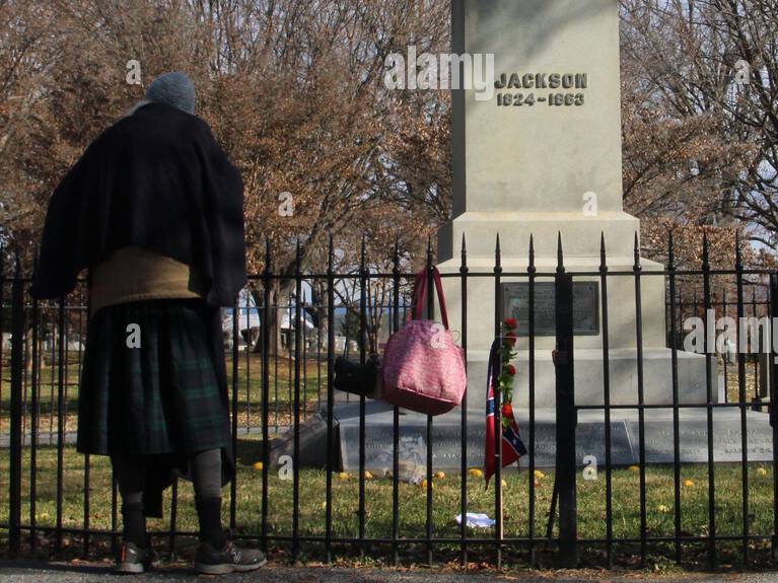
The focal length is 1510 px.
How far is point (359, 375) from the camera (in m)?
6.86
